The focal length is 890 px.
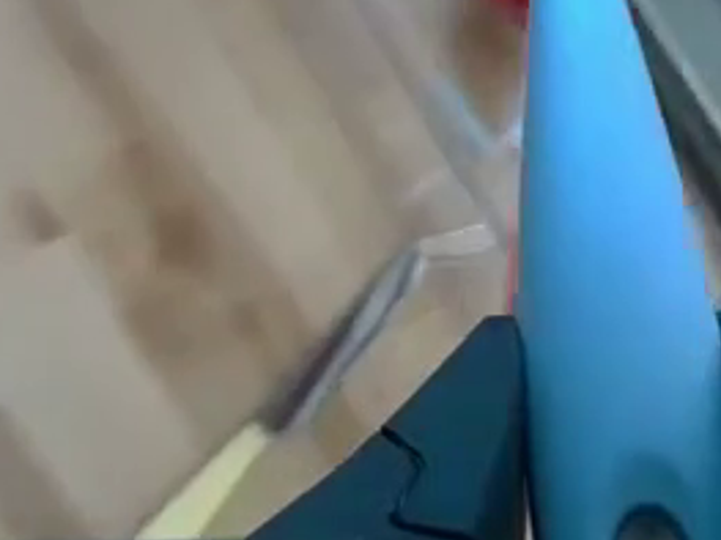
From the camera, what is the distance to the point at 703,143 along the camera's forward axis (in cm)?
43.2

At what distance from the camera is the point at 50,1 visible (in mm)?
376

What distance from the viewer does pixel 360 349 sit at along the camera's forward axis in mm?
372

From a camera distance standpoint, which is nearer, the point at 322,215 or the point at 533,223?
the point at 533,223

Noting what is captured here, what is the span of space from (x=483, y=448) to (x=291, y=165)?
1.052ft

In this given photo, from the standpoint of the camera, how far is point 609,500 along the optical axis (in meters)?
0.082

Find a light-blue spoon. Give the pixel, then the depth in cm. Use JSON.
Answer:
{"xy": [566, 80], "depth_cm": 11.1}

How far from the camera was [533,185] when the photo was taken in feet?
0.348

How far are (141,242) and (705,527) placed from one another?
30.5 centimetres

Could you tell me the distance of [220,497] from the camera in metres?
0.344

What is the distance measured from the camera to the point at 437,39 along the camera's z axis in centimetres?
42.2

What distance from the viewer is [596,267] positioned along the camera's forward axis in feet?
0.313

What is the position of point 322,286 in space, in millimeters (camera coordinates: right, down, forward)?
(-14, 6, 375)

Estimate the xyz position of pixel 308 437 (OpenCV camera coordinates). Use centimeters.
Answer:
(-1.8, 6.4, 35.8)

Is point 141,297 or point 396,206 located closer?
point 141,297

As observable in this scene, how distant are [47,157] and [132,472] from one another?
4.75 inches

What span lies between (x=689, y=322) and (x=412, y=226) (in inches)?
11.98

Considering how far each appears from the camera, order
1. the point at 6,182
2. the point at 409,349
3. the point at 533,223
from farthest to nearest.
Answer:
the point at 409,349 > the point at 6,182 > the point at 533,223
